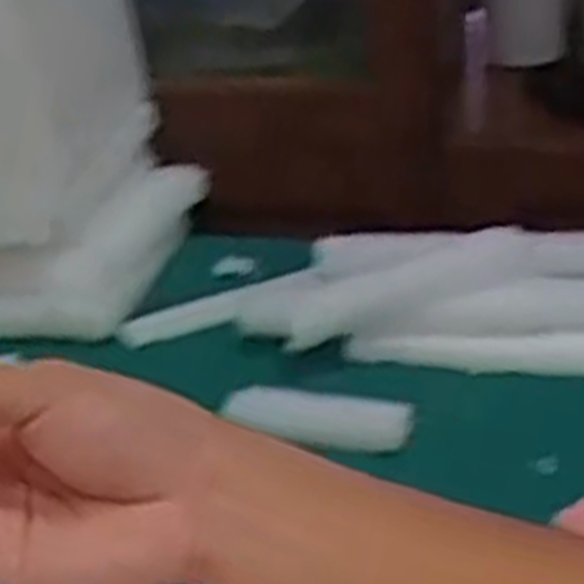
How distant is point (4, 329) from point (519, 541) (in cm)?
53.2

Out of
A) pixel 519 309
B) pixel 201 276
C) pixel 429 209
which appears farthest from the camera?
pixel 429 209

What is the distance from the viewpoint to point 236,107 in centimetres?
95.3

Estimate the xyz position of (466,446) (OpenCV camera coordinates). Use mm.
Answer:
(103, 91, 742)

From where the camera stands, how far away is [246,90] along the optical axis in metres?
0.94

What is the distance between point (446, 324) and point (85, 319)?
24.5cm

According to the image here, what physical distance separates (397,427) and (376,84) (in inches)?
12.66

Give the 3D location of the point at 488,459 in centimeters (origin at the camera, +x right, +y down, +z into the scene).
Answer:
(11.6, 9.9, 74.3)

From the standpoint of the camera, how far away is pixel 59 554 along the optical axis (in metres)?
0.39

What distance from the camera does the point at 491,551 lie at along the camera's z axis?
0.40 metres

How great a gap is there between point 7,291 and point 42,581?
18.32 inches

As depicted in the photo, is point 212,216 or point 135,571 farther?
point 212,216

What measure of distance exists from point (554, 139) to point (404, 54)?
12.5cm

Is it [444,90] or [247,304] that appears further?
[444,90]

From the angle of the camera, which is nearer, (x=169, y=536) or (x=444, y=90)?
(x=169, y=536)

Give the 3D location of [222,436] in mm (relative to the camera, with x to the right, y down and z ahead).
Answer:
(-22, 46, 400)

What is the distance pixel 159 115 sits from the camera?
96.9cm

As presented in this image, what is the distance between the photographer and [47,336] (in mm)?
855

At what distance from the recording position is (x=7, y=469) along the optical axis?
1.367 feet

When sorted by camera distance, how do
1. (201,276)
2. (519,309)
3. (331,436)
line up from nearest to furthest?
(331,436), (519,309), (201,276)

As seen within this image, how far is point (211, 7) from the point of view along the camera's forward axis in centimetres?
97.7

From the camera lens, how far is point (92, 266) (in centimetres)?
83.6

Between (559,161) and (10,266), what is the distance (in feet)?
1.30
